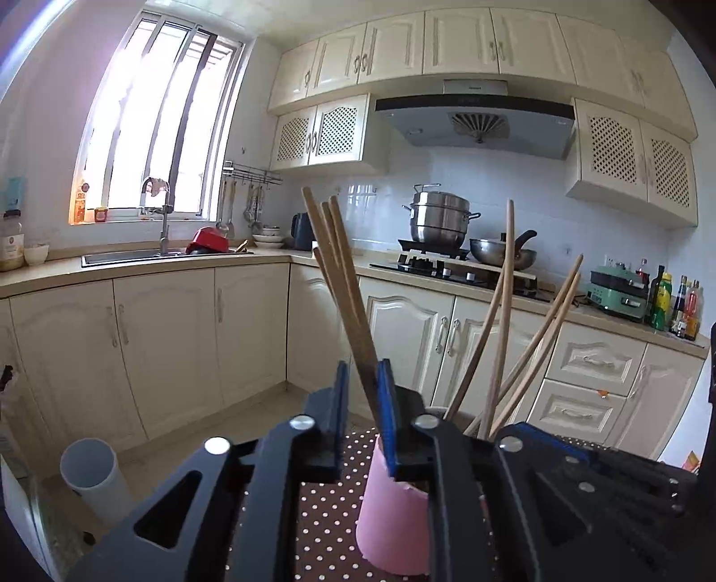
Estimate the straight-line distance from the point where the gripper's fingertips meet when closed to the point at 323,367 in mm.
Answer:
1220

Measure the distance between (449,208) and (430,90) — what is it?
671mm

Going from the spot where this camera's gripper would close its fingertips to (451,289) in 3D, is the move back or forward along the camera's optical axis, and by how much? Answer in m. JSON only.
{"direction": "forward", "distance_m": 0.804}

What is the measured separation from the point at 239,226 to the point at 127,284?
3.340ft

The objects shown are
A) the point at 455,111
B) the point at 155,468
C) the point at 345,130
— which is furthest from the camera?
the point at 345,130

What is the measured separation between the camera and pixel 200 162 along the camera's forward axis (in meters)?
1.306

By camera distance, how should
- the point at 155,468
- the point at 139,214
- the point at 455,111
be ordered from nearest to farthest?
the point at 155,468 → the point at 455,111 → the point at 139,214

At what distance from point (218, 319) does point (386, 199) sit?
46.04 inches

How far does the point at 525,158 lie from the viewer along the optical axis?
1139 mm

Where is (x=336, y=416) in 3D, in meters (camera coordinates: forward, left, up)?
(0.081, 0.008, -0.036)

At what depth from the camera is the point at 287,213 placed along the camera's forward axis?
1867mm

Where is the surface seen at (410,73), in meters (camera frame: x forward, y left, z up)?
(0.976, -0.235, 1.085)

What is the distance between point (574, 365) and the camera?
0.727 meters

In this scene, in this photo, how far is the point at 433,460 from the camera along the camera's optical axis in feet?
0.206

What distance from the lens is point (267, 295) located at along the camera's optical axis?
4.010 ft

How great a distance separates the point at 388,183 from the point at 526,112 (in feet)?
3.183

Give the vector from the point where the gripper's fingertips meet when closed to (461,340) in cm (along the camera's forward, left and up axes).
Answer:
(80.9, -35.7, -10.9)

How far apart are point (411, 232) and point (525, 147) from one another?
78.7 cm

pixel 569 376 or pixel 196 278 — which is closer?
pixel 569 376

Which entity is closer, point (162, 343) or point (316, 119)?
point (162, 343)

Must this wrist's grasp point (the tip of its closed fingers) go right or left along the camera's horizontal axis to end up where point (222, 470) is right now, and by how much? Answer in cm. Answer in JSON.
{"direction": "left", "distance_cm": 3.4}

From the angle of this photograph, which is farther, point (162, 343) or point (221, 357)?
point (221, 357)

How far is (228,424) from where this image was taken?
1078 millimetres

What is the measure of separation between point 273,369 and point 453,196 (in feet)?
3.955

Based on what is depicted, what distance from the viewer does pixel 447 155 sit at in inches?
53.53

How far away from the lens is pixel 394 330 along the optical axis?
1076 mm

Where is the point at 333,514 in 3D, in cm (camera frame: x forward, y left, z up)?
(17.0, 2.2, -17.0)
